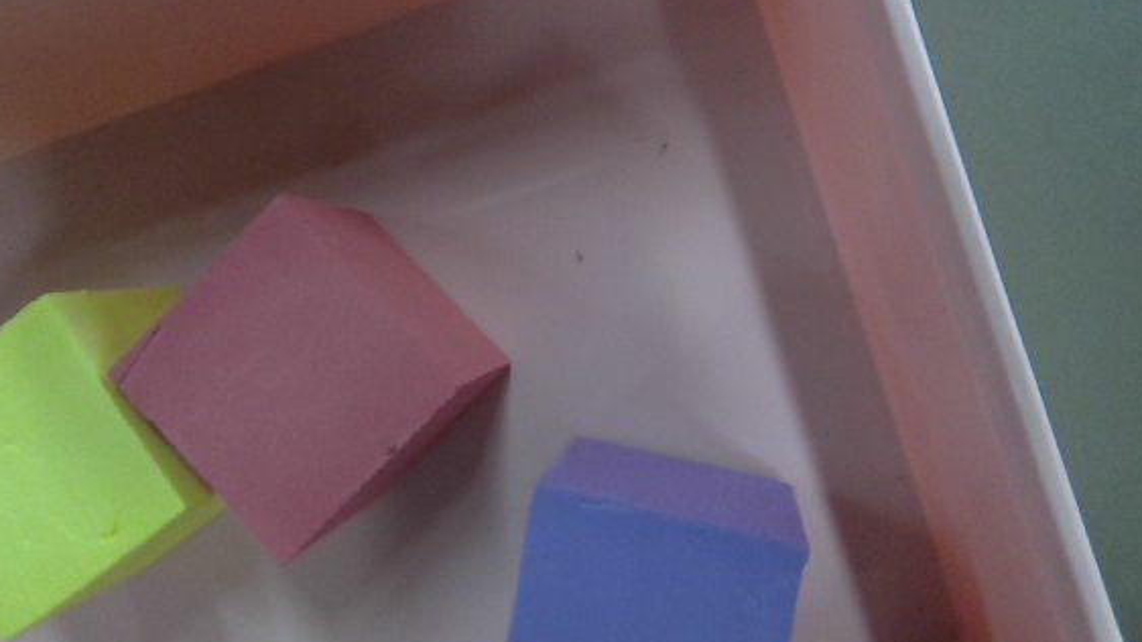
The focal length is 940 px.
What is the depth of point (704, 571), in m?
0.20
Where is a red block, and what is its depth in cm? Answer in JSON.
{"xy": [313, 362], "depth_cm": 21.6}
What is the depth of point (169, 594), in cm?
28.6
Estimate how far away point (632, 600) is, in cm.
20.3
